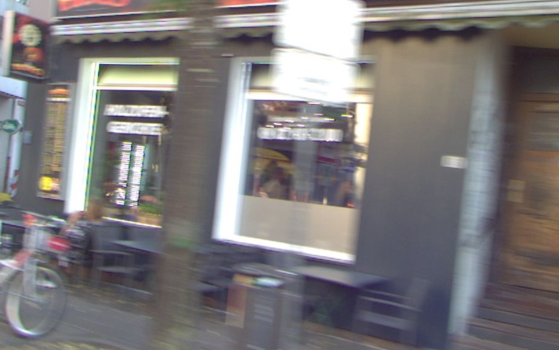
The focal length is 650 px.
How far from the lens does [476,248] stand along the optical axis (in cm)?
674

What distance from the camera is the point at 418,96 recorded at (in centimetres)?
679

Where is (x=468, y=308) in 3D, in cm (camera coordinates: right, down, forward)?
(199, 135, 668)

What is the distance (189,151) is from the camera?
12.7 ft

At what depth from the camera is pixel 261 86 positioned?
328 inches

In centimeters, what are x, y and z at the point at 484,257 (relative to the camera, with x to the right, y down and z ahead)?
(229, 89, 710)

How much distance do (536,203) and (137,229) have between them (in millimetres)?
5096

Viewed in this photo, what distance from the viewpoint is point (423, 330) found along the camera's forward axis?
6.52 metres

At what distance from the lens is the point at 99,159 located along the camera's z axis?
10.1 metres

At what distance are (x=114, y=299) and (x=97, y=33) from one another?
11.9 feet

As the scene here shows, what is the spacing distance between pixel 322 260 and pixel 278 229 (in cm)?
74

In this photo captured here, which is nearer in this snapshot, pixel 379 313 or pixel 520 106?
pixel 379 313

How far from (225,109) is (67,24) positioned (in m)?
3.26

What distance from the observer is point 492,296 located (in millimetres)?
7000

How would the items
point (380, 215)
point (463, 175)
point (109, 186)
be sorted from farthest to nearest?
point (109, 186) > point (380, 215) > point (463, 175)

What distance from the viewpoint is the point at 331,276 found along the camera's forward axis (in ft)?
22.5

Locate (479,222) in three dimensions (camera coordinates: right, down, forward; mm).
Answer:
(2131, 494, 6811)

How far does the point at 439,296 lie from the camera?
646 centimetres

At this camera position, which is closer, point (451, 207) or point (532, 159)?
point (451, 207)

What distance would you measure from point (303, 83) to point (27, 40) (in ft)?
20.8

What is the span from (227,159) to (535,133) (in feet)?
12.0

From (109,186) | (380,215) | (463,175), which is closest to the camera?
(463,175)
